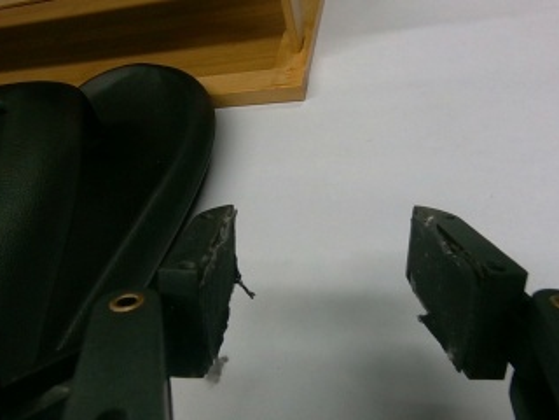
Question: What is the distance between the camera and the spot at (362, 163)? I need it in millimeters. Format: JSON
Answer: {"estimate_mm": 175}

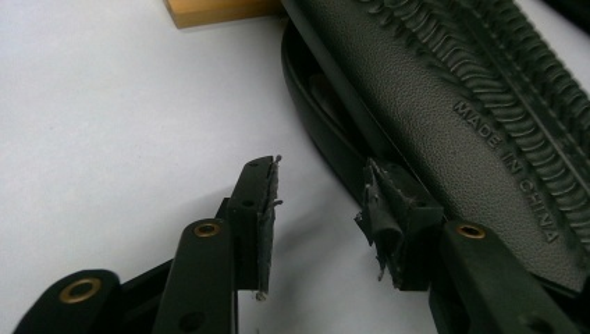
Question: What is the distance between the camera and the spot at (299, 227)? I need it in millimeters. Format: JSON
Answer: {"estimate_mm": 128}

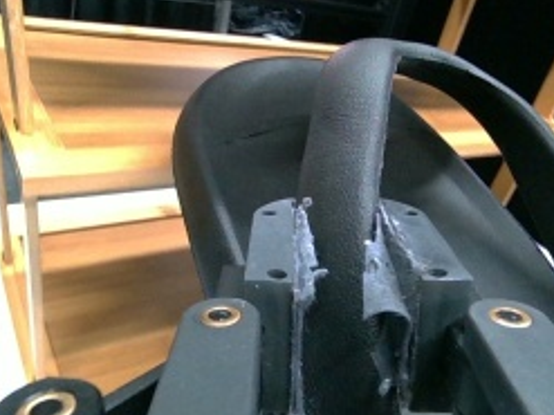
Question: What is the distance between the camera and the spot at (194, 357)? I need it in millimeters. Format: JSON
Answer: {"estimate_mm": 63}

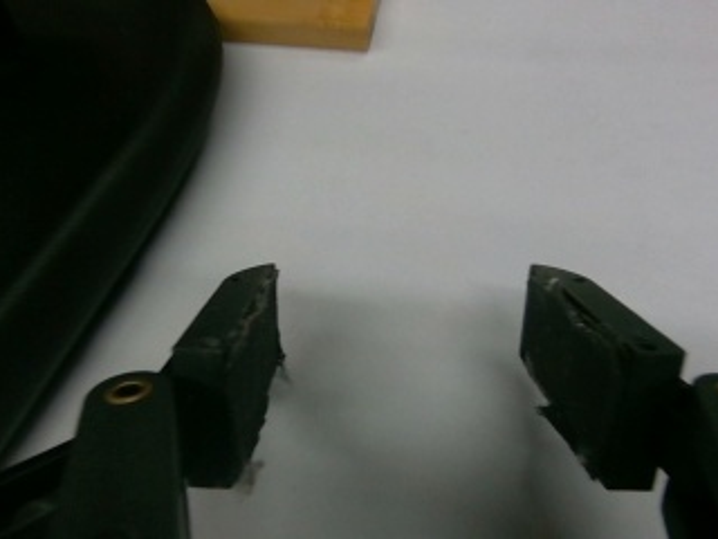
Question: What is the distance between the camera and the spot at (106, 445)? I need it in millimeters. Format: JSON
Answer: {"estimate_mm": 55}

